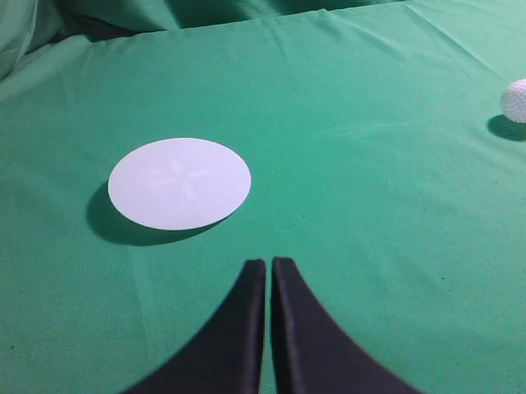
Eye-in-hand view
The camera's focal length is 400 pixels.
How far is the small white round plate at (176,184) from the end effector fingertips? Round it.
=> Approximately 23cm.
Move the end effector until it points at the ball at (514,98) — how far in each direction, sideways and vertical? Round it.
=> Right by 21cm, up by 1cm.
What distance is the ball at (514,98) from the camera at? Round it.
=> Approximately 35cm.
